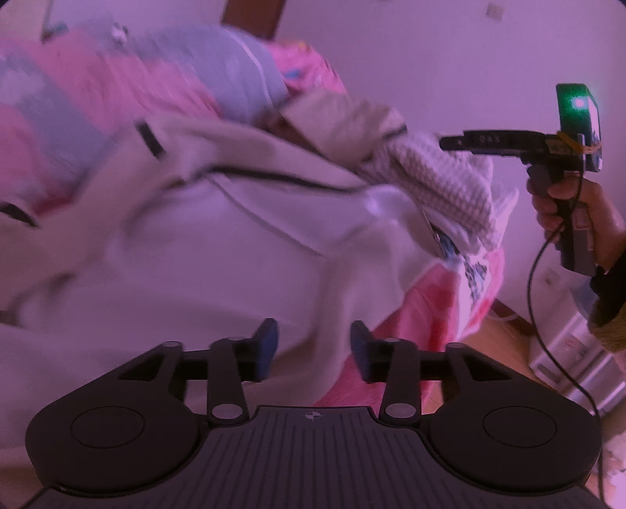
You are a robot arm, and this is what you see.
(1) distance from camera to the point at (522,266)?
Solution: 1182 mm.
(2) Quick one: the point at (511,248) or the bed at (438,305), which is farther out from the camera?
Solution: The point at (511,248).
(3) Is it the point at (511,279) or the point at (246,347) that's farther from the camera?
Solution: The point at (511,279).
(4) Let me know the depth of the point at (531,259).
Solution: 1145 mm.
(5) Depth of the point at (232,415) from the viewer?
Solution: 61 mm.
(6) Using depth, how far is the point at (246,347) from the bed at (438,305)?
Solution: 284 mm.
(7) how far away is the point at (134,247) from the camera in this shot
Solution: 245 mm.
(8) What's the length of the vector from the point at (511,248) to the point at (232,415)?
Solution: 1506 mm.
